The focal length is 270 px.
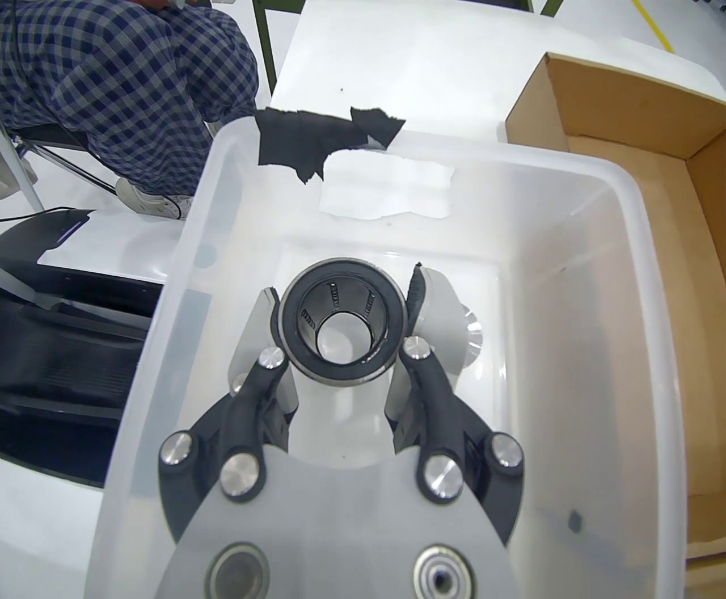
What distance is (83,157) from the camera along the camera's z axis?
0.688 metres

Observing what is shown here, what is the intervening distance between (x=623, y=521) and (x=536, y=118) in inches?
9.78

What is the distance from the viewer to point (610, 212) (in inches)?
4.66

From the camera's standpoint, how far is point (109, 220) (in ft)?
1.592

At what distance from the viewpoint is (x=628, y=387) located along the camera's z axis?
102 millimetres

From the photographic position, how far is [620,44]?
1.000 feet

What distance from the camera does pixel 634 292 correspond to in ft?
0.343

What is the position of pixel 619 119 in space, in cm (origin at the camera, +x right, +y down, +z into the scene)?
(24.3, -15.4, 22.2)

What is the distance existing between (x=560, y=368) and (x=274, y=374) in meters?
0.151

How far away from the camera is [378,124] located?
116mm

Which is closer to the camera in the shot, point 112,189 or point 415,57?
point 415,57

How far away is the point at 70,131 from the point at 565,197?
58.2 cm

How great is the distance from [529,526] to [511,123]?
306mm

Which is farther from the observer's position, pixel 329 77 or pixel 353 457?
pixel 329 77

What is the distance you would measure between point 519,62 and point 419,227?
0.280 meters

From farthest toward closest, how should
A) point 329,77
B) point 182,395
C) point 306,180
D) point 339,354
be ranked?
point 329,77 > point 339,354 > point 306,180 > point 182,395

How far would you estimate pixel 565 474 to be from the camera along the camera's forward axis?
128mm

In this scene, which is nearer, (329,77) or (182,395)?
(182,395)

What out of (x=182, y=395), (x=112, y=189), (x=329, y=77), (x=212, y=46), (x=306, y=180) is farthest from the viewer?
(x=112, y=189)

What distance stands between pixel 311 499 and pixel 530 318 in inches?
6.78

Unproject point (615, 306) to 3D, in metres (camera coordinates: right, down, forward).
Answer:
(0.117, 0.009, 0.113)

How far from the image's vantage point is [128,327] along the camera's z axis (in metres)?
0.498

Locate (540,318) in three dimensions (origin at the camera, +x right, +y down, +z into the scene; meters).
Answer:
(0.115, 0.019, 0.162)
